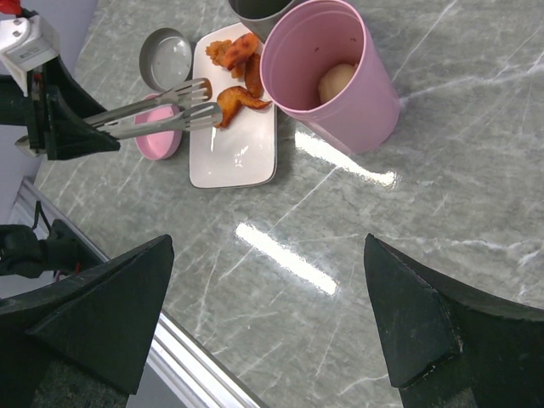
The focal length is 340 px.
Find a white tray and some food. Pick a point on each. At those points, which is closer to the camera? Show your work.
White tray: pixel (235, 156), depth: about 50.7 cm
Food: pixel (338, 76), depth: about 40.4 cm
Depths: 40.4 < 50.7
Answer: food
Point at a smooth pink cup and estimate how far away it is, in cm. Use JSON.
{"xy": [321, 34], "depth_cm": 34.8}
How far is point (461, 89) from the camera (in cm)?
37.5
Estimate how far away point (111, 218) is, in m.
0.65
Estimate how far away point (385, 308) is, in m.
0.12
